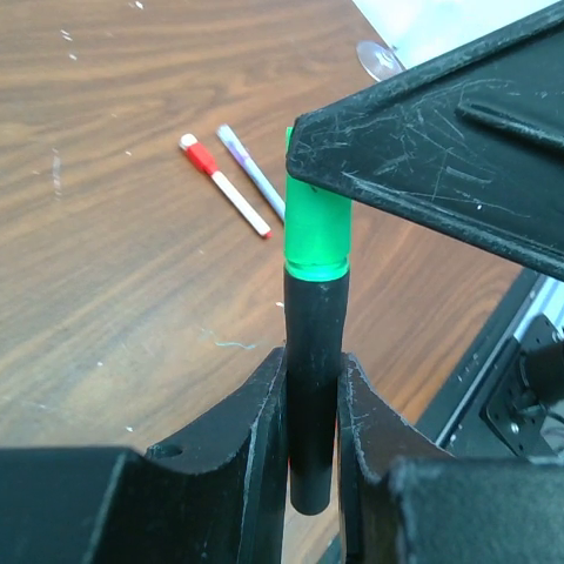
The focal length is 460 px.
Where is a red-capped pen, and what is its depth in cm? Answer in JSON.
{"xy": [225, 189], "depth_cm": 40.1}
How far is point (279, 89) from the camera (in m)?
0.505
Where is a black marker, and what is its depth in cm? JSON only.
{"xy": [311, 319], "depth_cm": 11.5}
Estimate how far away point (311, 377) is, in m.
0.121
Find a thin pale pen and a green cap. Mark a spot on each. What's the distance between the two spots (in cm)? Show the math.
Thin pale pen: at (252, 165), depth ≈ 42.5 cm
Green cap: at (315, 229), depth ≈ 10.7 cm
Gap across the image ≈ 12.5 cm
Depth gap = 42.5 − 10.7 = 31.8 cm
Distance = √(gap across the image² + depth gap²) = √(12.5² + 31.8²) = 34.2 cm
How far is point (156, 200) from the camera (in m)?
0.369
